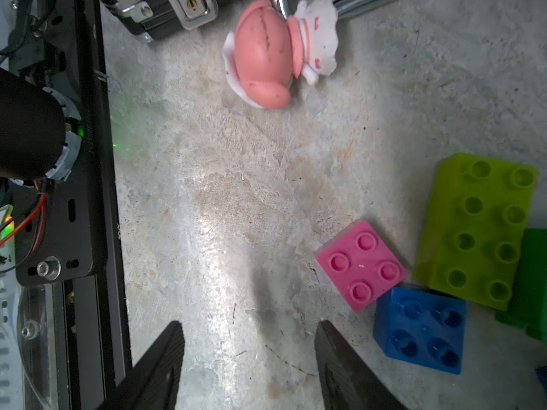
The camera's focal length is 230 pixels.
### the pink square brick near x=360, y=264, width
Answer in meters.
0.031

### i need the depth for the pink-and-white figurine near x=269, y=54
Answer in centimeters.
11.9

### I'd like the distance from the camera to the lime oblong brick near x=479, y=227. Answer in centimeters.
10.6

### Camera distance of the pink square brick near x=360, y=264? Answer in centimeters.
11.4

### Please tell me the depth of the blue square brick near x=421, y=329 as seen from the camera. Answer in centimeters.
10.8

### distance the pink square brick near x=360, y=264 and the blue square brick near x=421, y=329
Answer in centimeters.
3.8

